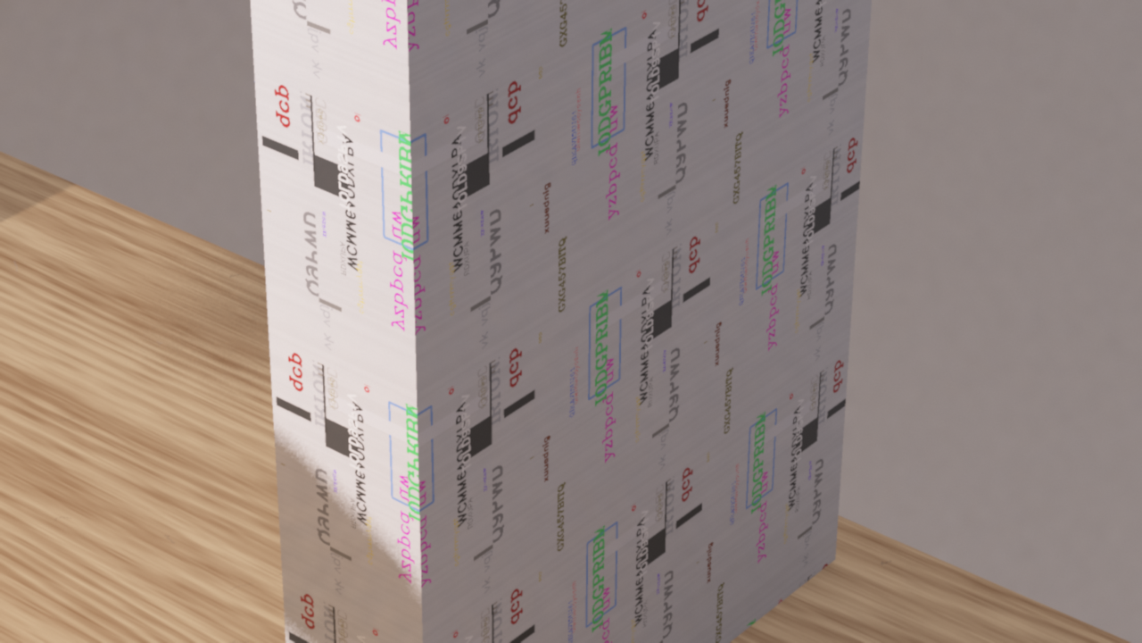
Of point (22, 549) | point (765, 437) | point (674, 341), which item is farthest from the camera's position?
point (22, 549)

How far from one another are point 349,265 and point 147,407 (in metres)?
0.324

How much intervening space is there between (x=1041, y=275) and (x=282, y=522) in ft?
5.626

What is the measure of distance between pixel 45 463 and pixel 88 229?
0.555 ft

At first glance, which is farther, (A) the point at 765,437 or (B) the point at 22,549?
(B) the point at 22,549

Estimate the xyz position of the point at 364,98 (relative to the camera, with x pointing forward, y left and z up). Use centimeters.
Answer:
(72.8, 5.1, 5.5)

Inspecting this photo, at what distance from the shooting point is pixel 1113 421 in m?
2.274

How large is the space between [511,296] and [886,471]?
57.42 inches

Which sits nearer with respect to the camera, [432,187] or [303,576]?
[432,187]

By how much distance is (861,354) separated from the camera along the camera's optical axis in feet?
7.730

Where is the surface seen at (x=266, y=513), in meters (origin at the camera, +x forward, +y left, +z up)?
(1.008, 0.105, -0.066)

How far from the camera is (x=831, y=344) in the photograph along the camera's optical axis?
3.055 ft

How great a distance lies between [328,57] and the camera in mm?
731

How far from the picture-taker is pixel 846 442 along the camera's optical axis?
2246mm

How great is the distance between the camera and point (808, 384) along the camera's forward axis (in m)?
0.929

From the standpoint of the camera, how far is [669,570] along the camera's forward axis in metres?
0.898

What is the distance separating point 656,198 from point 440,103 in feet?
0.364

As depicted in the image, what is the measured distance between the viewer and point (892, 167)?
2632 mm

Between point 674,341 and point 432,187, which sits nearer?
point 432,187

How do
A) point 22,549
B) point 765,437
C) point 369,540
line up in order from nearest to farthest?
point 369,540 < point 765,437 < point 22,549

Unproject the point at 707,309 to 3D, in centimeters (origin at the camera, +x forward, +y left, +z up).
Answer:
(86.3, -4.0, 0.4)

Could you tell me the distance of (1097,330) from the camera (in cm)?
239.1

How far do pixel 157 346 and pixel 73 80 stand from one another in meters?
1.716
